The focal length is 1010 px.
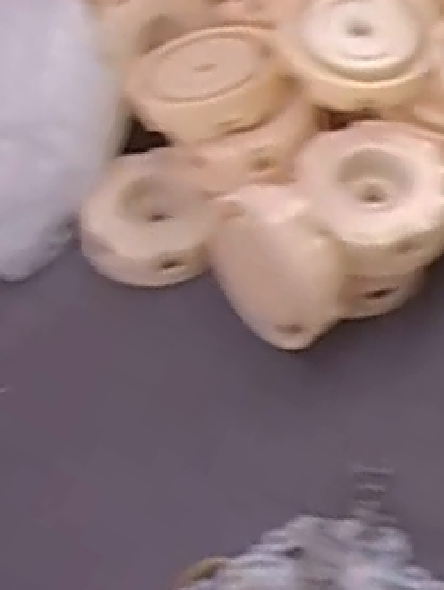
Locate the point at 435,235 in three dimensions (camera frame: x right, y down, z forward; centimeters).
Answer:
(8.5, -2.4, 39.9)

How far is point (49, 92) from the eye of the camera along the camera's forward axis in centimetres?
44.8

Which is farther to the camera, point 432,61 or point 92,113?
point 92,113

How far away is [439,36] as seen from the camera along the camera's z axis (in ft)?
1.383

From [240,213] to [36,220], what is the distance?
3.93 inches

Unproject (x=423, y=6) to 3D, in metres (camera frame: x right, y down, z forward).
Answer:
(0.088, -0.127, 0.428)

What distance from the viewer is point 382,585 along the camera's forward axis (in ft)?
1.213

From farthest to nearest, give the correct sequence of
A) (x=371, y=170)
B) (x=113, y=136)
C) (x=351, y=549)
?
(x=113, y=136) → (x=371, y=170) → (x=351, y=549)

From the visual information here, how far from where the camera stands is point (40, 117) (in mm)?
449

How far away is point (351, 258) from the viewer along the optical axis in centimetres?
39.3

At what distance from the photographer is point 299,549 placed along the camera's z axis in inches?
14.92

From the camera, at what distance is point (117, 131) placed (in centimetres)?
46.3

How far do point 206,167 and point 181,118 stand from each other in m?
0.024

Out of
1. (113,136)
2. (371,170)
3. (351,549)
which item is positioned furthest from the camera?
(113,136)

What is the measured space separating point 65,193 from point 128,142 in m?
0.040

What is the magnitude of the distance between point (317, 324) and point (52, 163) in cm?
14.3

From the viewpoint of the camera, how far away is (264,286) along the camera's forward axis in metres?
0.412

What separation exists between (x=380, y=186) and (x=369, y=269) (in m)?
0.040

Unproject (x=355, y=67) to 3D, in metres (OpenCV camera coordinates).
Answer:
(0.056, -0.096, 0.413)

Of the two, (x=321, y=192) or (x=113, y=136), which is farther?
(x=113, y=136)

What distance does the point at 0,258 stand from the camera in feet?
1.481

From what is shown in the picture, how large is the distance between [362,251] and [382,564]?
115mm

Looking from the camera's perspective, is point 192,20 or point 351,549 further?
point 192,20
